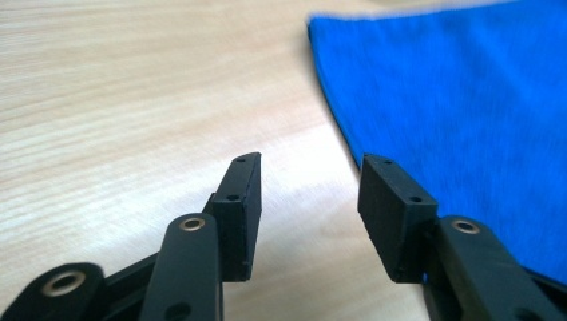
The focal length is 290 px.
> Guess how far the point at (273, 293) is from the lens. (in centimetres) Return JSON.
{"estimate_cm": 12.9}
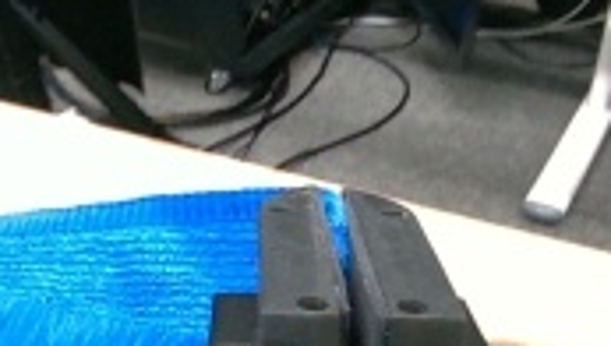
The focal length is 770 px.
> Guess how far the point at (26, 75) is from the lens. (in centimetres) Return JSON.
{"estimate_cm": 145.3}
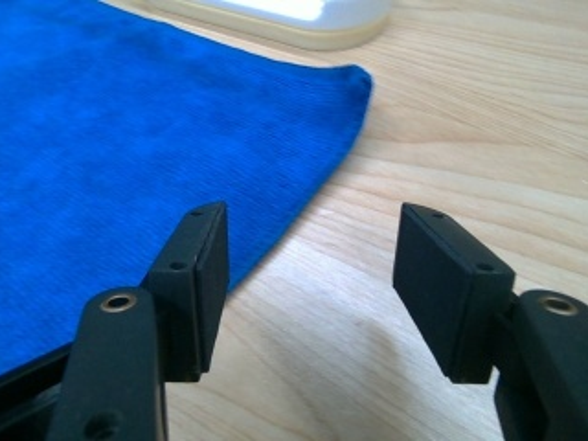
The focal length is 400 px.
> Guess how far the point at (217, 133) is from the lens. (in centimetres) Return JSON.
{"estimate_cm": 17.5}
